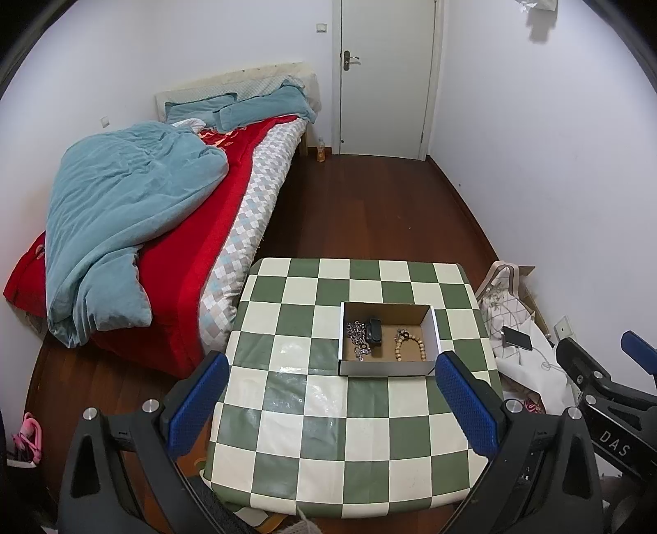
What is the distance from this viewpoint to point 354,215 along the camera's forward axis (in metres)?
1.501

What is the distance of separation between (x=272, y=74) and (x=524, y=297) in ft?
7.495

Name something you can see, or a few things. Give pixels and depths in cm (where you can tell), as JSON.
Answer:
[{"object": "wooden bead bracelet", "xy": [411, 348]}, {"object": "green-and-white checkered table", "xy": [312, 431], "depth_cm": 36.4}, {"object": "open cardboard box", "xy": [388, 343], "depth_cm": 47.6}, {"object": "silver chain", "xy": [356, 334]}]

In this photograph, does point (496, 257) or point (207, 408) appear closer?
point (207, 408)

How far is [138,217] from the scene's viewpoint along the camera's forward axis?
53.4 centimetres

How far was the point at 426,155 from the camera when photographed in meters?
2.112

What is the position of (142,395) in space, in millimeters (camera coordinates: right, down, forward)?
(-774, 481, 741)

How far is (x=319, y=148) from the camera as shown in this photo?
2013mm

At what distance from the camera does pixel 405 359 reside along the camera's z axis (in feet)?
1.479

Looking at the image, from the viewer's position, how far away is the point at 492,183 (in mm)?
1151

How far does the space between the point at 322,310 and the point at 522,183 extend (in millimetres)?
1132

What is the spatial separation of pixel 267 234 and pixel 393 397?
1.167 m

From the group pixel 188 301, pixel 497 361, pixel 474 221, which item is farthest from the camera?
pixel 474 221

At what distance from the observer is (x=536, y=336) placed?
0.711 metres

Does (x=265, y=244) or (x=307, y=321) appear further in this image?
(x=265, y=244)

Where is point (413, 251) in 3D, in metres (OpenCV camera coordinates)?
(0.443, -0.149, 1.296)

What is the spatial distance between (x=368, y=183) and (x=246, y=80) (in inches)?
54.41

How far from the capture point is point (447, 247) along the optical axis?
4.354 ft
